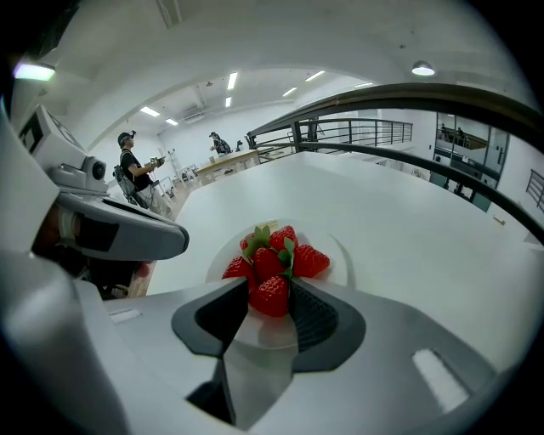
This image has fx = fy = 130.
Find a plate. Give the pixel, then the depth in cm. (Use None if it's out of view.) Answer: 342,257, 11.6cm
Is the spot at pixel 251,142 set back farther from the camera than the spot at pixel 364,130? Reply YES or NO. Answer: NO.
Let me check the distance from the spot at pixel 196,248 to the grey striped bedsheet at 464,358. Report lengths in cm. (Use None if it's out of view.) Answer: None
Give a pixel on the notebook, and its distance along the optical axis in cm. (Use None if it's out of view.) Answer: None
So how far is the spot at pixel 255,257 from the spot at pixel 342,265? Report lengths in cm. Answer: 8.3
